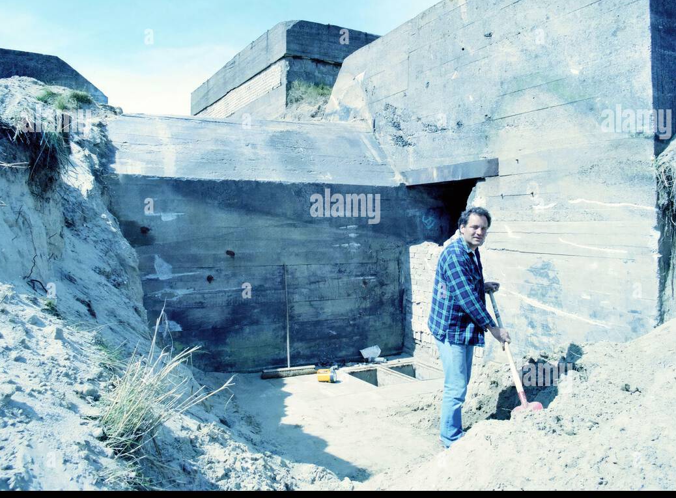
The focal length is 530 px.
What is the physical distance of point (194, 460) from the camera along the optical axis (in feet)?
9.13

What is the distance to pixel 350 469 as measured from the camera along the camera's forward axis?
4.47 meters

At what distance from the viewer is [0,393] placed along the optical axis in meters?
2.18

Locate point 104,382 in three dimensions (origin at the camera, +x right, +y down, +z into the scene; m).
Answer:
(-1.23, 0.70, 2.80)

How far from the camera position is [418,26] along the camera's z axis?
852 centimetres

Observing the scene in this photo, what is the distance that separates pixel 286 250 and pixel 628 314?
183 inches

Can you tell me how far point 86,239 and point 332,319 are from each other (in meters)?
3.89

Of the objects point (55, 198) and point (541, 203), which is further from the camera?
point (541, 203)

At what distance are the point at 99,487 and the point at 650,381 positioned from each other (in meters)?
3.55

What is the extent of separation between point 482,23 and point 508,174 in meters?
2.18

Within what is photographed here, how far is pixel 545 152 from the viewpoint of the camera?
640 cm

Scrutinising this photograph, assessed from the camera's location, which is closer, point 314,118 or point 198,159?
point 198,159

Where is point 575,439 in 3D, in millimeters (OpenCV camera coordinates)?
(1357, 1086, 3019)

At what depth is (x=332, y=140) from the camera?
367 inches

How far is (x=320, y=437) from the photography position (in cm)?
518

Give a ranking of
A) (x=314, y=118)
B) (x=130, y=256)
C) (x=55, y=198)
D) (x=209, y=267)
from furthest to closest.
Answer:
(x=314, y=118) > (x=209, y=267) > (x=130, y=256) > (x=55, y=198)

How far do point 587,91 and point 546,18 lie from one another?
118 centimetres

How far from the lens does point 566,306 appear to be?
619cm

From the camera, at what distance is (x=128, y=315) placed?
16.5ft

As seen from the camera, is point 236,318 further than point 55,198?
Yes

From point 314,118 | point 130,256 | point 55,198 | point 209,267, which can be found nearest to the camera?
point 55,198

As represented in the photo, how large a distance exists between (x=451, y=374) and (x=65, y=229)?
4.15 meters
